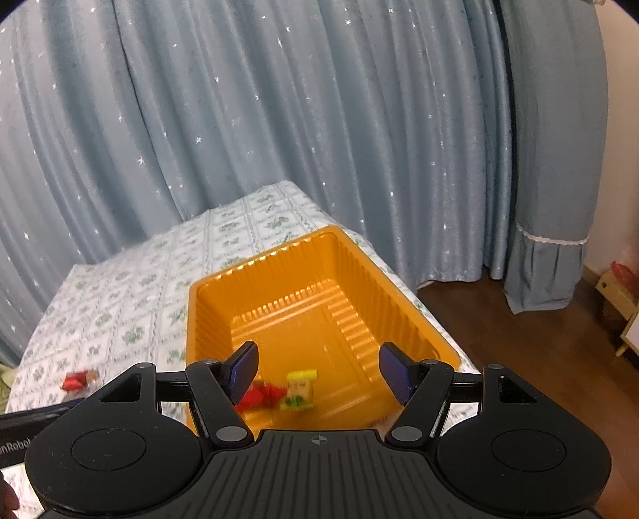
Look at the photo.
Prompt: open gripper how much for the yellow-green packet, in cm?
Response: 2.6

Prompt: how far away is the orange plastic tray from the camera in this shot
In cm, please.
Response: 33.9

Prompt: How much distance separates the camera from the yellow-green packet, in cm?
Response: 27.1

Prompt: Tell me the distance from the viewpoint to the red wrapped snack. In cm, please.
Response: 26.4

